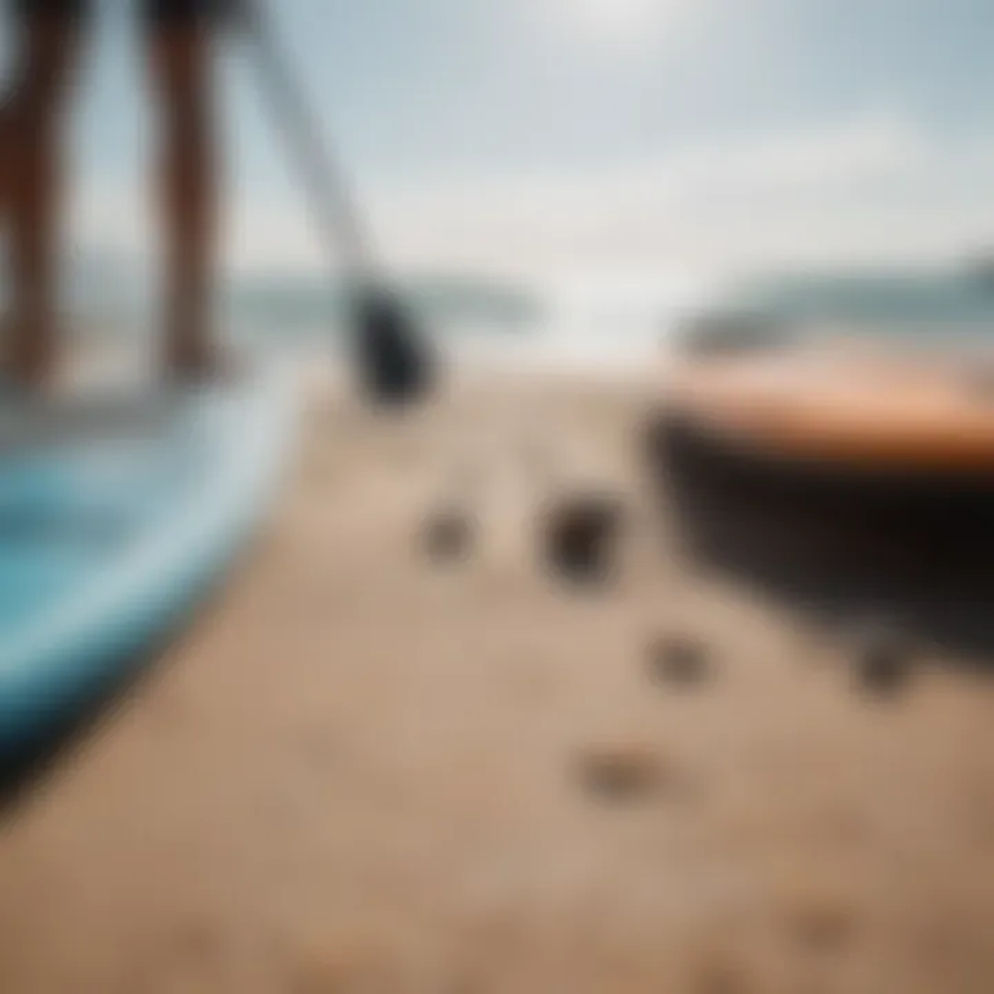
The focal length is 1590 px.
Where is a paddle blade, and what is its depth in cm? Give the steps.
Position in the image: (392, 351)
Edge pixels: (372, 293), (409, 402)
Size in the image = √((409 − 372)² + (402 − 293)²) = 115 px
Physical size ≈ 33.8 cm
Depth = focal length × physical size / size in the image = 1590 × 33.8 / 115 = 467.3 cm
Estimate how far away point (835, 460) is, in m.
3.206
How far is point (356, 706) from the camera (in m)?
2.750
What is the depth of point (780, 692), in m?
2.800
